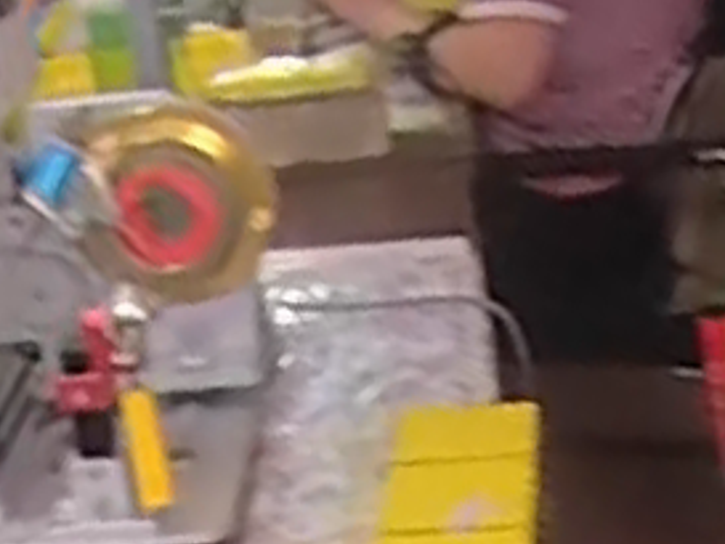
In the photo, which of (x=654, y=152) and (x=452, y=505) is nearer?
(x=452, y=505)

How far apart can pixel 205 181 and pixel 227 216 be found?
0.031 meters

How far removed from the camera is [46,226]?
3.453ft

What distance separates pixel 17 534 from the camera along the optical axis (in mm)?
904

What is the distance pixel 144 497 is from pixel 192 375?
0.183 meters

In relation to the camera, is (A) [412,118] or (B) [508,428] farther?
(A) [412,118]

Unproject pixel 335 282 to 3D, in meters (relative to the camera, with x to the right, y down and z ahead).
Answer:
(-0.020, 0.008, 1.277)

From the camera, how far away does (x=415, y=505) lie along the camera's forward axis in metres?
0.894

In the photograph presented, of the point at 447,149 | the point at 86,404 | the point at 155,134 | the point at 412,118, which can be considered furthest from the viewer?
the point at 412,118

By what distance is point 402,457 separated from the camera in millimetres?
956

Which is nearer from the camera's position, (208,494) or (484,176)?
(208,494)

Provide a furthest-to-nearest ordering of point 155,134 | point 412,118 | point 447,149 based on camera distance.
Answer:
point 412,118 > point 447,149 > point 155,134

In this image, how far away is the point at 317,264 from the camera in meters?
1.296

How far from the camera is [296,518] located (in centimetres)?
94.1

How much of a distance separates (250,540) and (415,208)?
57.5 centimetres

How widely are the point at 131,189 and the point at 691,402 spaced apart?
873 millimetres

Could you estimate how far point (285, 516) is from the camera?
3.094ft

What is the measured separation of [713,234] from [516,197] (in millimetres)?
200

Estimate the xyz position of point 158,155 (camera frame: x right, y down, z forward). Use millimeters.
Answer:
(-122, -69, 1009)

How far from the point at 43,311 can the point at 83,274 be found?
0.121 feet

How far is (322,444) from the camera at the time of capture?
1.021 metres

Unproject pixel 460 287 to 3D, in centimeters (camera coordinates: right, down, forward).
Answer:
(7.1, 1.2, 122.9)

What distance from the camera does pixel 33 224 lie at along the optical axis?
105.4 cm
